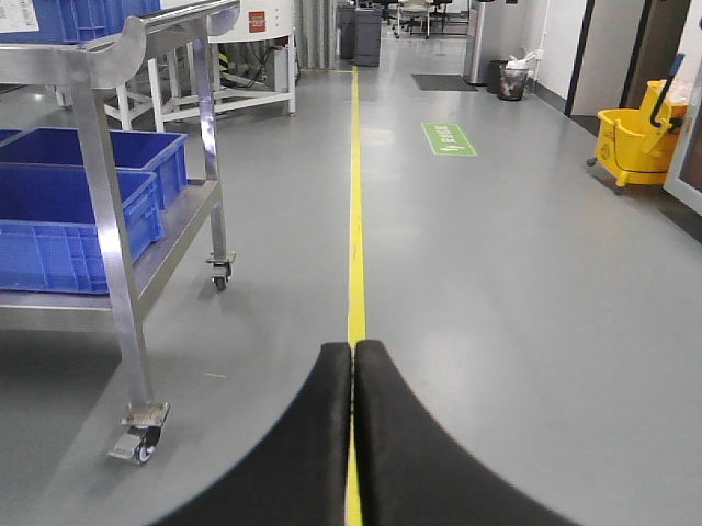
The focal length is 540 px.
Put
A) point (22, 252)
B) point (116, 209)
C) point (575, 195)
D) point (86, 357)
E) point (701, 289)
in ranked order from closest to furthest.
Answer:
point (116, 209) → point (22, 252) → point (86, 357) → point (701, 289) → point (575, 195)

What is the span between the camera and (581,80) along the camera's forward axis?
431.1 centimetres

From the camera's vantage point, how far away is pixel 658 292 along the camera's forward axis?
201.0cm

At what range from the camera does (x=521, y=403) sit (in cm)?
145.6

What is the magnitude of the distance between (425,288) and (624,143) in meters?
1.532

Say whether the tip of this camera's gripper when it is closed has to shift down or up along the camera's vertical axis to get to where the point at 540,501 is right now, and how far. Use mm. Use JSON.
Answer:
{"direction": "down", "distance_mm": 526}

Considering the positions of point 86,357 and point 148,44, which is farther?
point 86,357

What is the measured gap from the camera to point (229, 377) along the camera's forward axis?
150.8 cm

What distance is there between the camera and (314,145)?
11.372 ft

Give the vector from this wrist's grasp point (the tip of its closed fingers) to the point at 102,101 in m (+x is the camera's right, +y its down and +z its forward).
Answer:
(-0.423, -0.277, 0.810)

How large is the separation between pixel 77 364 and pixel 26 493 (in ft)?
1.420

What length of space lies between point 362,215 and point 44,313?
1.596m

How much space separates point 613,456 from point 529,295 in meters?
0.725

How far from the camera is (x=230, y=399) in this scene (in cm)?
143.1

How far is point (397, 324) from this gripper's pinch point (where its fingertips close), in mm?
1662

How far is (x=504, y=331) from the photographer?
1750 millimetres

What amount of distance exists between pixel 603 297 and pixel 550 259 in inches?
11.83

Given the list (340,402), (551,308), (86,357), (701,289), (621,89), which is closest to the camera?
(340,402)

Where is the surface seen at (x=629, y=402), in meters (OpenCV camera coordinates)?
(0.750, 0.424, 1.476)

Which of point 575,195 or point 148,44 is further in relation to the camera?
point 575,195

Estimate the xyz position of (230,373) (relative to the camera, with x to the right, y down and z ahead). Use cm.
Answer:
(-33.6, 35.7, 152.2)

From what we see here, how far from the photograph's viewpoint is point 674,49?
393.7 centimetres

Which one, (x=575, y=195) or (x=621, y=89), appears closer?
(x=575, y=195)

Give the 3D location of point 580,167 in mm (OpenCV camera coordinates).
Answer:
(1380, -475, 3276)

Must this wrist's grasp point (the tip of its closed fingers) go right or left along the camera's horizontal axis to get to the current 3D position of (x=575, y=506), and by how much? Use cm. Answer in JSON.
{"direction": "right", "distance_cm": 48.3}

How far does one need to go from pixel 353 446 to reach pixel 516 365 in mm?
1599

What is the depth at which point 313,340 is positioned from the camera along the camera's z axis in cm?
166.8
